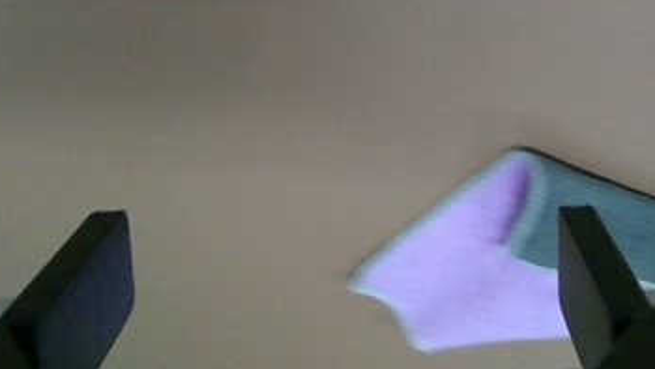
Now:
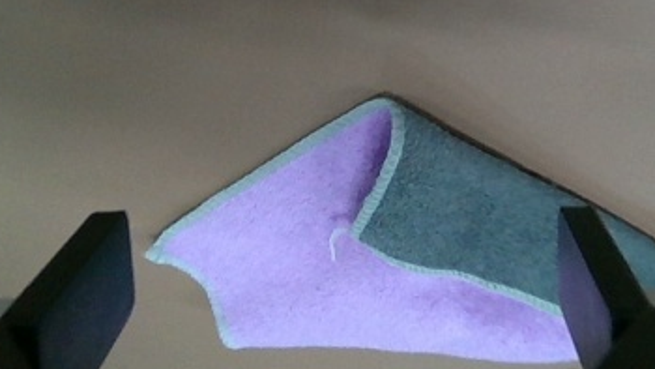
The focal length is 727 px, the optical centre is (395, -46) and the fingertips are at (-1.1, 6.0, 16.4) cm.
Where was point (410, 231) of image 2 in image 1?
[553, 244]
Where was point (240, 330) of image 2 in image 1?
[428, 337]
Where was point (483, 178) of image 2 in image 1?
[601, 199]
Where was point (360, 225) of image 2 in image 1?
[512, 244]
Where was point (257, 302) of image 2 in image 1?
[437, 314]
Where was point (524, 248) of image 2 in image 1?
[641, 247]
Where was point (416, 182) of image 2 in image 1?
[552, 208]
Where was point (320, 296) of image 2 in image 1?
[486, 303]
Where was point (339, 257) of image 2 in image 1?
[497, 271]
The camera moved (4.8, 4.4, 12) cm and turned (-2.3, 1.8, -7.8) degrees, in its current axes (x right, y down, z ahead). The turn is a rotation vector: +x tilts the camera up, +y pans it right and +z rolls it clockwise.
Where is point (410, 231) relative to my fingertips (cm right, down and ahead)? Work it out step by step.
Match in image 1: (553, 244)
Lens distortion: small
Without the rotation = (553, 244) rotated by (2.3, -1.8, 7.8) degrees = (489, 226)
Parallax in x = 489 − 410 = 79 px
Pixels from centre = 489 − 395 = 94 px
Depth = (focal length × move right − pixels from centre × move ahead) / parallax = (727 × 4.8 − 94 × 12) / 79 = (3489.6 − 1128) / 79 = 2361.6 / 79 = 29.9 cm
Right of the camera = (x − centre x) × depth / focal length = (410 − 395) × 29.9 / 727 = 0.6 cm
Down from the camera = (y − centre y) × depth / focal length = (231 − (-46)) × 29.9 / 727 = 11.4 cm
Offset = (right, down, depth) − fingertips = (0.6, 11.4, 29.9) − (-1.1, 6.0, 16.4) = (1.7, 5.4, 13.5) cm
Between the fingers? no
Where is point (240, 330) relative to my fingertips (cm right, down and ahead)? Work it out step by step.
Match in image 1: (428, 337)
Lens distortion: small
Without the rotation = (428, 337) rotated by (2.3, -1.8, 7.8) degrees = (356, 300)
Parallax in x = 356 − 240 = 116 px
Pixels from centre = 356 − 395 = -39 px
Depth = (focal length × move right − pixels from centre × move ahead) / parallax = (727 × 4.8 − (-39) × 12) / 116 = (3489.6 − (-468)) / 116 = 3957.6 / 116 = 34.1 cm
Right of the camera ≈ -7.4 cm
Down from the camera ≈ 17.8 cm
Offset = (right, down, depth) − fingertips = (-7.4, 17.8, 34.1) − (-1.1, 6.0, 16.4) = (-6.3, 11.8, 17.7) cm
Between the fingers? no
